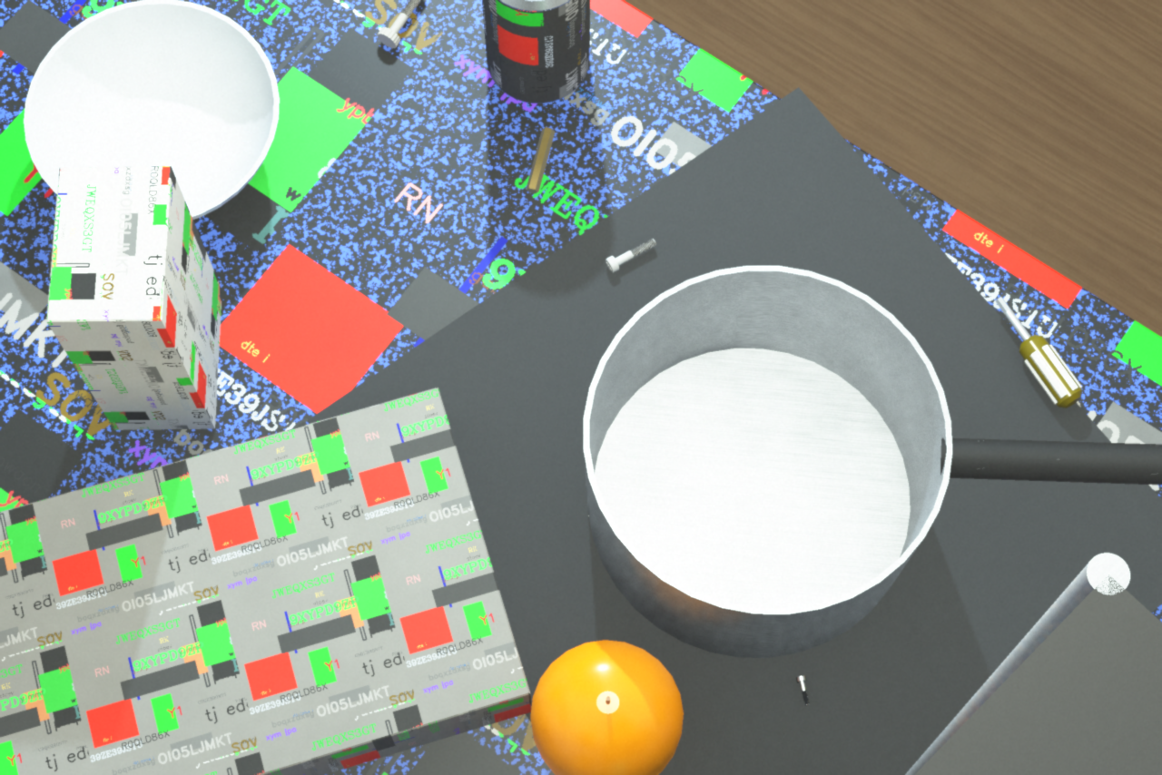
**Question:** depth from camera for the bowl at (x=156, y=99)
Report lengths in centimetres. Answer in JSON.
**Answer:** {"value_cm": 132}

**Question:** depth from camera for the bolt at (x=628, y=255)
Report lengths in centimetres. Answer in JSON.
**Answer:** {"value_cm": 127}

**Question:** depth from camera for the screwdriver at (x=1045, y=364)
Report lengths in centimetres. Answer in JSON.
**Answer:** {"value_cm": 124}

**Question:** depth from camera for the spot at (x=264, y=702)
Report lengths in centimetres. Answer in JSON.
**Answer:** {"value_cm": 113}

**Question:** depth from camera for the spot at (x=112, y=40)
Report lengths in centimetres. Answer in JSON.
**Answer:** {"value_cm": 130}

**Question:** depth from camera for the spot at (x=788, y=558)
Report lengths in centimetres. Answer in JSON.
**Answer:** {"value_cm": 121}

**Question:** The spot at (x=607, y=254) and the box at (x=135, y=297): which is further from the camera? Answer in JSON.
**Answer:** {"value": "spot at (x=607, y=254)"}

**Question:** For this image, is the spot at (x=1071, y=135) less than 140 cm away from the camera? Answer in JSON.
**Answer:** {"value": false}

